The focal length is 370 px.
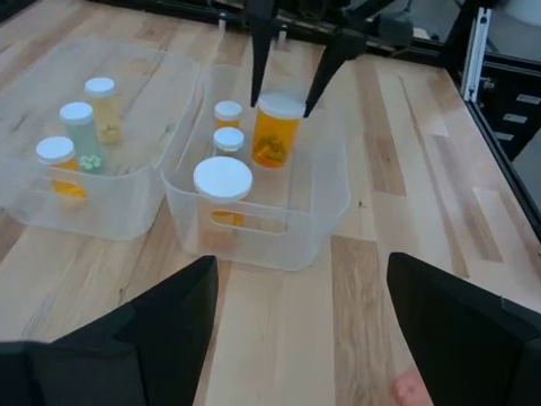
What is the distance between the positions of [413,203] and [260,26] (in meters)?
0.241

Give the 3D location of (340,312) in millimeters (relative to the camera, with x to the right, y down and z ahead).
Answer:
(57, 89, 294)

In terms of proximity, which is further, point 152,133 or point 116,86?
point 116,86

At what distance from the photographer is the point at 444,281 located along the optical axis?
0.083 m

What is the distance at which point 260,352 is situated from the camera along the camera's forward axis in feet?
0.861

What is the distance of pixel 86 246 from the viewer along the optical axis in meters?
0.299

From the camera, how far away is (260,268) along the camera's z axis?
0.312 meters

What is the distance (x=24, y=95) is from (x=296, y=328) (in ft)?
1.043

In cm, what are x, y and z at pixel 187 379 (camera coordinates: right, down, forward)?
(-1.8, 3.9, 8.0)

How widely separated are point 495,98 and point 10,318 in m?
0.805

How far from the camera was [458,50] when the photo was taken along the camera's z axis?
2.111 feet

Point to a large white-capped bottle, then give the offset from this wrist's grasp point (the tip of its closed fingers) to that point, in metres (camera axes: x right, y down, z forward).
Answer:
(222, 179), offset (-0.045, -0.038, 0.168)

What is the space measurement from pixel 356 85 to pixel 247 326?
0.434 meters

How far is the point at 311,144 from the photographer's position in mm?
445

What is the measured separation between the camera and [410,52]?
0.661 metres

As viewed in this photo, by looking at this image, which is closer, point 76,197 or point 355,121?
point 76,197

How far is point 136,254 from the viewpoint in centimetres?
30.2

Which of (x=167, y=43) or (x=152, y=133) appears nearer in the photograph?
(x=152, y=133)
